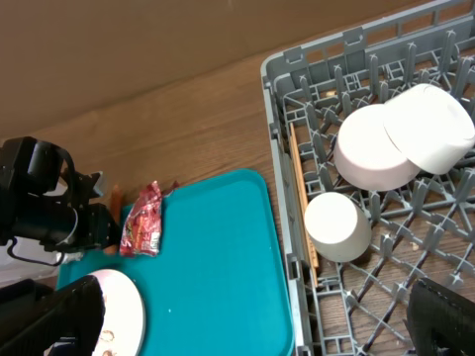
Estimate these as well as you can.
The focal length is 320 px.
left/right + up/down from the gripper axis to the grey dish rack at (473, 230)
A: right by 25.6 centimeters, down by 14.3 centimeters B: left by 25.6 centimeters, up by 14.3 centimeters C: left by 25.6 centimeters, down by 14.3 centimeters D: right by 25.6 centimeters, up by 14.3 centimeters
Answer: A
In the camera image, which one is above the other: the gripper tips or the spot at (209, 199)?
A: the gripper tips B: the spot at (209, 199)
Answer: B
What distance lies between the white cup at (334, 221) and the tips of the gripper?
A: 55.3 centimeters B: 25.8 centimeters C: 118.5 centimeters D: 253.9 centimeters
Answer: B
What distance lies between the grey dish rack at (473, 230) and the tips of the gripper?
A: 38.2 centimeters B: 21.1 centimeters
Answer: A
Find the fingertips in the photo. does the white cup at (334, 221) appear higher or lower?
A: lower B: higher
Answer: B
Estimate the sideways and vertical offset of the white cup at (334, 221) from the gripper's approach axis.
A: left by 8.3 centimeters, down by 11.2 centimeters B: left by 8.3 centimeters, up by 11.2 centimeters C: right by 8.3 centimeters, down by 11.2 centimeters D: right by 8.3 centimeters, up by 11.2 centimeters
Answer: C
